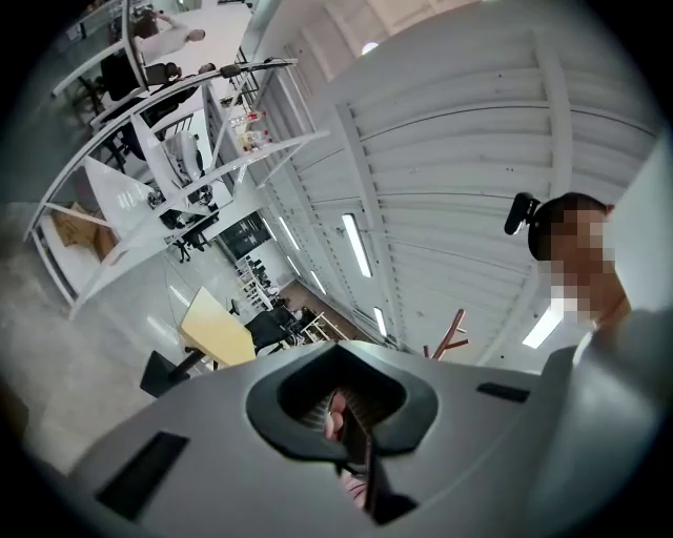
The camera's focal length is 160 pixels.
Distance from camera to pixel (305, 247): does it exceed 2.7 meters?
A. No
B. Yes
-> B.
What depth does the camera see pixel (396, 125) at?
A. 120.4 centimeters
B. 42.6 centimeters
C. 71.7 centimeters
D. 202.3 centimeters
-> A.
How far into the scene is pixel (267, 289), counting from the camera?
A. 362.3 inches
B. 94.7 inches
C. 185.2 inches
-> C.
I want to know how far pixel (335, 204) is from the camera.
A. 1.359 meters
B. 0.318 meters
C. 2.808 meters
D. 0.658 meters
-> C.
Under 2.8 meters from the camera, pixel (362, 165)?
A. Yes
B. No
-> A.
